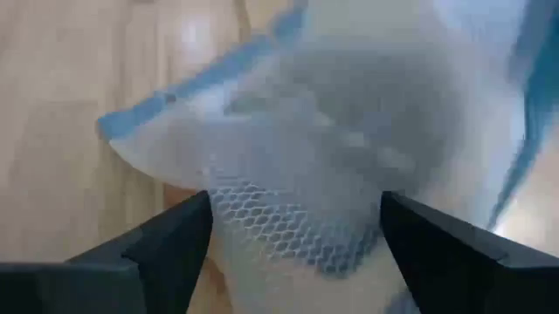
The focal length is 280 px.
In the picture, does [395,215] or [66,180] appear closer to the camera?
[395,215]

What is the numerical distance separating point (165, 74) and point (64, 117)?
0.295 feet

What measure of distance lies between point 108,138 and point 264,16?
0.22 metres

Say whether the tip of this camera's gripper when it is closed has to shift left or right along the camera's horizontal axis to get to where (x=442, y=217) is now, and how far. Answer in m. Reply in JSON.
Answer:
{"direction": "right", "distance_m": 0.037}

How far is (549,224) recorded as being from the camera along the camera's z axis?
236mm

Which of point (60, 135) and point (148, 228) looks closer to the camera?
point (148, 228)

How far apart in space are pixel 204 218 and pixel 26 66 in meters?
0.27

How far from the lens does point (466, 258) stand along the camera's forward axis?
0.216 ft

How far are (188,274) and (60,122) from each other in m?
0.21

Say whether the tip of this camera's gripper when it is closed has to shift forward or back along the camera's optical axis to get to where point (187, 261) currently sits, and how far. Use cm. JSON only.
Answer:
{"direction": "back", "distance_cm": 2.9}

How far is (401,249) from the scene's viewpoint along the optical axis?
93 mm

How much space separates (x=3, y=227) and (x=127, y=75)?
0.491ft

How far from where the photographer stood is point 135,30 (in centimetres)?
29.5

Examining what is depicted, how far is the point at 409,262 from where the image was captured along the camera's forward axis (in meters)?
0.09

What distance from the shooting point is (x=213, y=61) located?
0.904 feet

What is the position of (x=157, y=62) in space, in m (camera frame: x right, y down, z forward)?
(-0.119, -0.093, 0.274)

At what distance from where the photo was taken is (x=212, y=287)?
6.78 inches

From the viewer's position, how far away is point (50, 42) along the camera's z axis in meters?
0.27

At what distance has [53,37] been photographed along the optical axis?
0.27 m

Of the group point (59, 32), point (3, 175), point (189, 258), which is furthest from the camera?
point (59, 32)

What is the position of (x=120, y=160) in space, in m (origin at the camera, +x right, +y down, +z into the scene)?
(-0.120, 0.001, 0.213)

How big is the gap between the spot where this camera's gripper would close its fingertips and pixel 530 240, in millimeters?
226

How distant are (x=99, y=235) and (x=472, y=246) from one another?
0.20 m

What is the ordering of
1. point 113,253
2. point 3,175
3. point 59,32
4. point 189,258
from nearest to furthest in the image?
point 113,253 → point 189,258 → point 3,175 → point 59,32

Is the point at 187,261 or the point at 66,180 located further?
the point at 66,180

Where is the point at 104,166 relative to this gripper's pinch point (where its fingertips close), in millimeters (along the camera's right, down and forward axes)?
(-141, -13, 100)

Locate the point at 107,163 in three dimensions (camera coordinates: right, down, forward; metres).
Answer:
(-0.129, 0.004, 0.210)
